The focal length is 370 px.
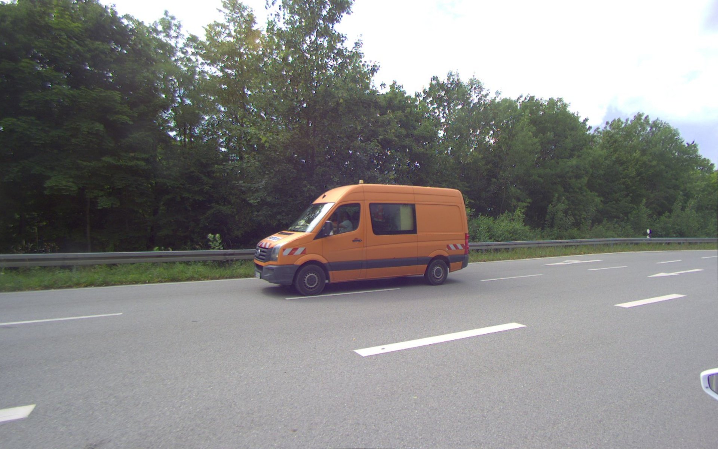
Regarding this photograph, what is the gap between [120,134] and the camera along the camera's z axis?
16.8 meters

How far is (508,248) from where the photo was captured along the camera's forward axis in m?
19.0

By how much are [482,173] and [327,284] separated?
24999 millimetres

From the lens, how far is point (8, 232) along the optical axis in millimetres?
15605

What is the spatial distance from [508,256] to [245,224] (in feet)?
43.5

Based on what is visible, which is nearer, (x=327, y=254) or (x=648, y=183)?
(x=327, y=254)

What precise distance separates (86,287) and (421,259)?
8.16m

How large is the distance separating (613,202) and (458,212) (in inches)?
1212

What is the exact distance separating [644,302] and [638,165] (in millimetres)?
34443

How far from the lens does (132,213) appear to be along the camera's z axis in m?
20.5

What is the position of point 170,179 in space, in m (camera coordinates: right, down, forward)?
(-8.64, -2.05, 16.64)

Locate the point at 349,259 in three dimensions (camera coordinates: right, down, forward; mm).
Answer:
(-295, 730, 8728)

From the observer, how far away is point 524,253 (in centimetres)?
1849

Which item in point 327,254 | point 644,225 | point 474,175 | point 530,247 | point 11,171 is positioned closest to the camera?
point 327,254

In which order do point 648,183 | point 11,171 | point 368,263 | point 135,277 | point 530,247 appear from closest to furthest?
point 368,263
point 135,277
point 11,171
point 530,247
point 648,183

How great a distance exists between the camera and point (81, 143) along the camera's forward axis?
15.8 m

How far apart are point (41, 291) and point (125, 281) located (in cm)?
168

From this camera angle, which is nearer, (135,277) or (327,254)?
(327,254)

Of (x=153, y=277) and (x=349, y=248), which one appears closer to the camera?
(x=349, y=248)

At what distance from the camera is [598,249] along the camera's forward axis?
2208 cm

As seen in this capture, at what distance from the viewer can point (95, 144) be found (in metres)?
16.4

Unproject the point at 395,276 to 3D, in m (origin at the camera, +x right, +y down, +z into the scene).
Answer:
(1.02, 1.41, 11.01)

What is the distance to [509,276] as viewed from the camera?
11.3 metres
